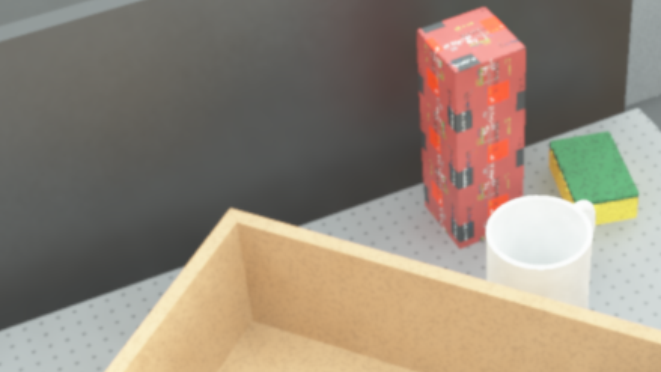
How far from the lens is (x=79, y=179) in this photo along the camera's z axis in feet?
4.220

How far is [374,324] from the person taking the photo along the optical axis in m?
1.209

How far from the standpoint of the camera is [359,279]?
1180 millimetres

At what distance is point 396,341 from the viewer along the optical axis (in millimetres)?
1210

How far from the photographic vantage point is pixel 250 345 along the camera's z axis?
1261mm

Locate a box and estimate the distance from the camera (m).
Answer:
[470,121], 1.238 m

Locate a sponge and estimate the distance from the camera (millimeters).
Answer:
(593, 175), 1343 millimeters

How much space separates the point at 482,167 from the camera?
1279 millimetres

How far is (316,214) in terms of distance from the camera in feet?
4.680

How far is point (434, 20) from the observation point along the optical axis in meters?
1.338

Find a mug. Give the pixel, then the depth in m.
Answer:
[542, 243], 1.267 m
